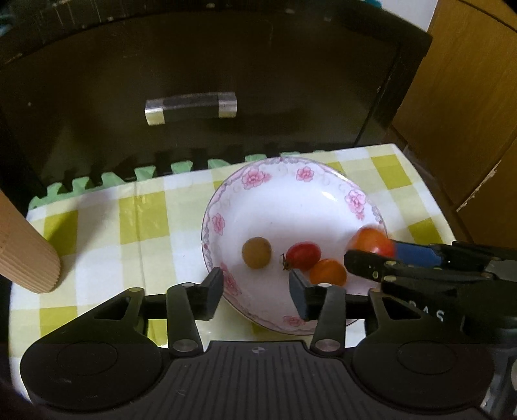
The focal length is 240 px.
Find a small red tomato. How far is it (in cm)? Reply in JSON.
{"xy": [303, 256], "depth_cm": 20.9}
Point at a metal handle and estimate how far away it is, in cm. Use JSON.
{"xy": [191, 107], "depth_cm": 20.6}
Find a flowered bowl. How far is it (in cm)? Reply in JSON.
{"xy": [326, 197], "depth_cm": 26.4}
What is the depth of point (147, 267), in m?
0.212
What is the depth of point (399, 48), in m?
0.190
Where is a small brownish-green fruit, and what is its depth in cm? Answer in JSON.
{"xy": [256, 252], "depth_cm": 22.0}
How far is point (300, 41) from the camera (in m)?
0.183
